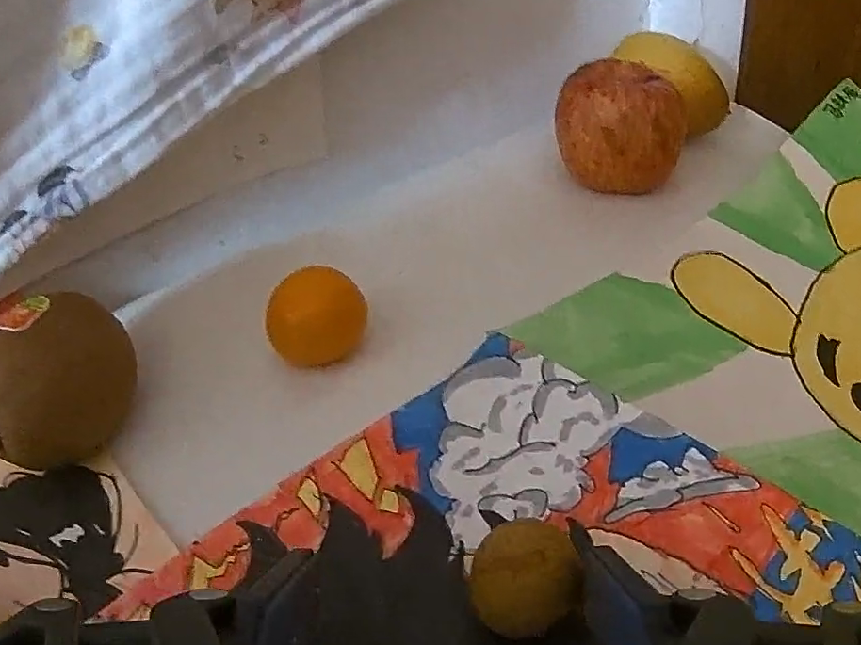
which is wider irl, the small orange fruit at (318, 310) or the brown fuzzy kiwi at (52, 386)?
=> brown fuzzy kiwi
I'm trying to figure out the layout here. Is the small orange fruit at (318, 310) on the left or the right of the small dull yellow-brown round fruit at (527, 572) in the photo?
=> left
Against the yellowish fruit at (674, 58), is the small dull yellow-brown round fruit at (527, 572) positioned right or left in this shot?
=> left
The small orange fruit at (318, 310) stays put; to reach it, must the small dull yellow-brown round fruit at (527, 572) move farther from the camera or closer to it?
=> farther
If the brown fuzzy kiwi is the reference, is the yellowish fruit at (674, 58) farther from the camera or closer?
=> farther
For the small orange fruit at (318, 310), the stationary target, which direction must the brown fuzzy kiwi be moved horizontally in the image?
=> right
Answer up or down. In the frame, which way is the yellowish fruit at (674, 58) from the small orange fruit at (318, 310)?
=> up
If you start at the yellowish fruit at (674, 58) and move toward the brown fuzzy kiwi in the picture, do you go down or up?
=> down
